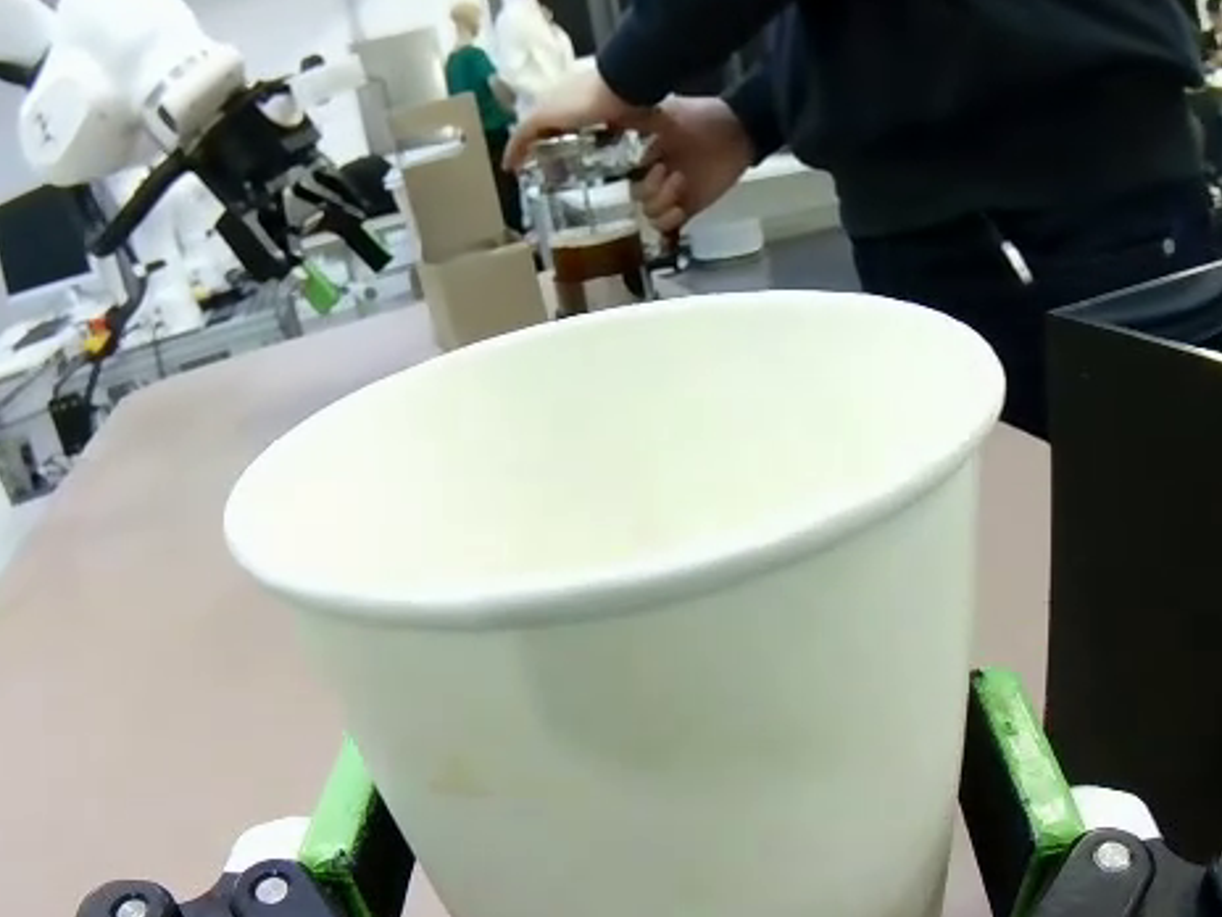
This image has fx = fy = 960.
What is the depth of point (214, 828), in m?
0.291
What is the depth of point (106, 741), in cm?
35.0
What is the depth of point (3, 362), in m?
2.148
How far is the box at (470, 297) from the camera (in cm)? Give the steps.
Physical size ≈ 9.6 cm
Opposite edges: (428, 308), (538, 280)
Apparent size = √((538 − 428)² + (308 − 280)²) = 114 px
Distance = focal length × physical size ÷ apparent size = 960 × 9.6 ÷ 114 = 80.8 cm
